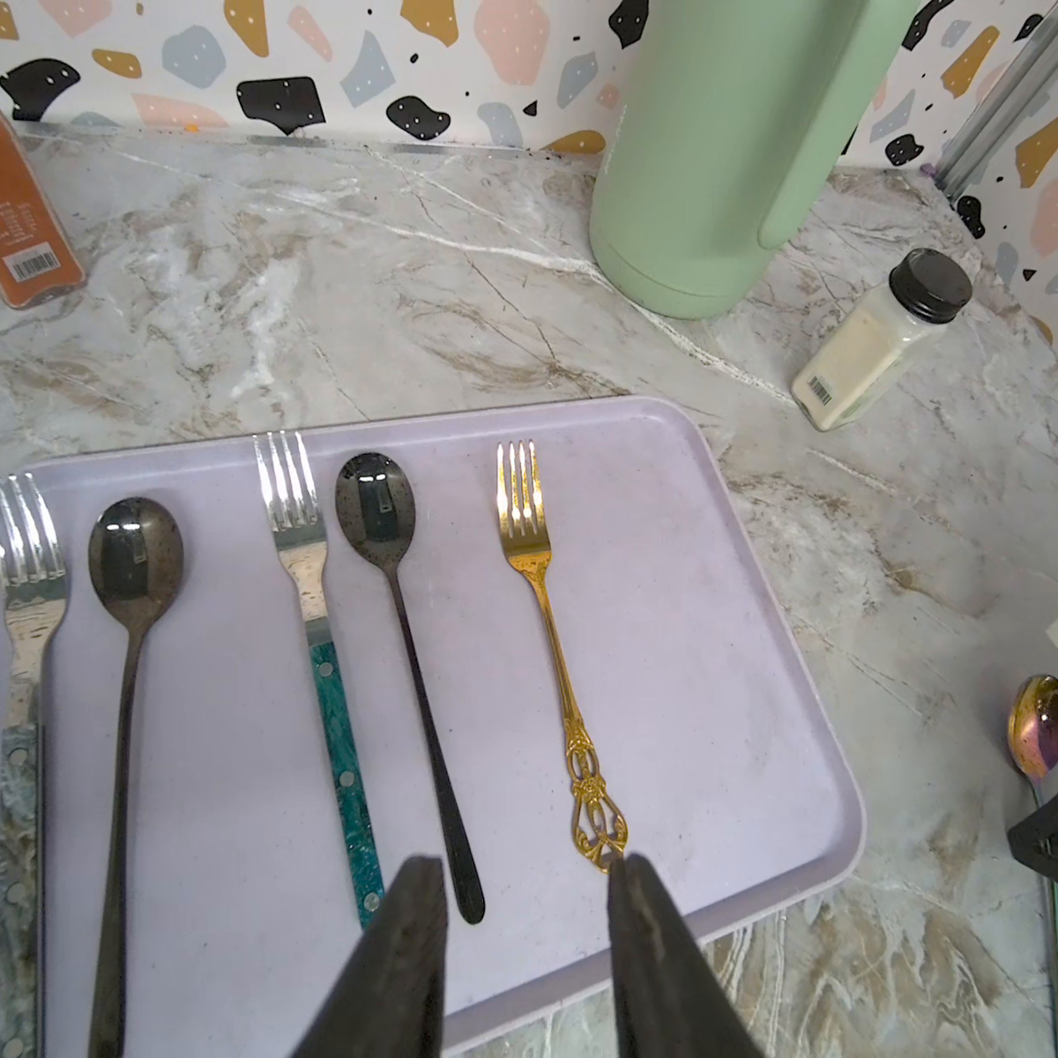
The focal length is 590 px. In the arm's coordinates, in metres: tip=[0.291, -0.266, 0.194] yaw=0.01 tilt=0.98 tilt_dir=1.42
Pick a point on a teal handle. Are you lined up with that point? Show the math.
Teal handle: at (324, 659)
Where the gripper would land, going straight down: (440, 878)
Gap right in the image ≈ -0.058 m
Gap up in the image ≈ 0.082 m
Image right, in the arm's axes = (cos(yaw), sin(yaw)) = (cos(0.01), sin(0.01)) = (1.000, 0.010)
Image up, in the arm's axes = (-sin(yaw), cos(yaw)) = (-0.010, 1.000)
Move = gap right × image right + gap up × image up = -0.058 × (1.000, 0.010) + 0.082 × (-0.010, 1.000) = (-0.059, 0.081) m
Goal = tip + move = (0.291, -0.266) + (-0.059, 0.081) = (0.232, -0.185) m
Distance to move = √((-0.059)² + 0.081²) = 0.100 m
Lined up (within 0.02 m)? 0.100 ≥ 0.02, so no
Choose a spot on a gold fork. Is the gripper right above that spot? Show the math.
Gold fork: at (600, 824)
Where the gripper would land, going straight down: (440, 878)
Gap right in the image ≈ 0.071 m
Gap up in the image ≈ 0.020 m
Image right, in the arm's axes = (cos(yaw), sin(yaw)) = (cos(0.01), sin(0.01)) = (1.000, 0.010)
Image up, in the arm's axes = (-sin(yaw), cos(yaw)) = (-0.010, 1.000)
Move = gap right × image right + gap up × image up = 0.071 × (1.000, 0.010) + 0.020 × (-0.010, 1.000) = (0.071, 0.021) m
Goal = tip + move = (0.291, -0.266) + (0.071, 0.021) = (0.362, -0.245) m
Distance to move = √(0.071² + 0.021²) = 0.074 m
Lined up (within 0.02 m)? 0.074 ≥ 0.02, so no
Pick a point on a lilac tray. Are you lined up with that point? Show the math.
Lilac tray: at (735, 795)
Where the gripper would land, going straight down: (440, 878)
Gap right in the image ≈ 0.141 m
Gap up in the image ≈ 0.033 m
Image right, in the arm's axes = (cos(yaw), sin(yaw)) = (cos(0.01), sin(0.01)) = (1.000, 0.010)
Image up, in the arm's axes = (-sin(yaw), cos(yaw)) = (-0.010, 1.000)
Move = gap right × image right + gap up × image up = 0.141 × (1.000, 0.010) + 0.033 × (-0.010, 1.000) = (0.141, 0.034) m
Goal = tip + move = (0.291, -0.266) + (0.141, 0.034) = (0.432, -0.232) m
Distance to move = √(0.141² + 0.034²) = 0.145 m
Lined up (within 0.02 m)? 0.145 ≥ 0.02, so no
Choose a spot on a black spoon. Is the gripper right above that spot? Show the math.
Black spoon: at (371, 490)
Where the gripper would land, going straight down: (440, 878)
Gap right in the image ≈ -0.047 m
Gap up in the image ≈ 0.159 m
Image right, in the arm's axes = (cos(yaw), sin(yaw)) = (cos(0.01), sin(0.01)) = (1.000, 0.010)
Image up, in the arm's axes = (-sin(yaw), cos(yaw)) = (-0.010, 1.000)
Move = gap right × image right + gap up × image up = -0.047 × (1.000, 0.010) + 0.159 × (-0.010, 1.000) = (-0.049, 0.159) m
Goal = tip + move = (0.291, -0.266) + (-0.049, 0.159) = (0.242, -0.107) m
Distance to move = √((-0.049)² + 0.159²) = 0.166 m
Lined up (within 0.02 m)? 0.166 ≥ 0.02, so no
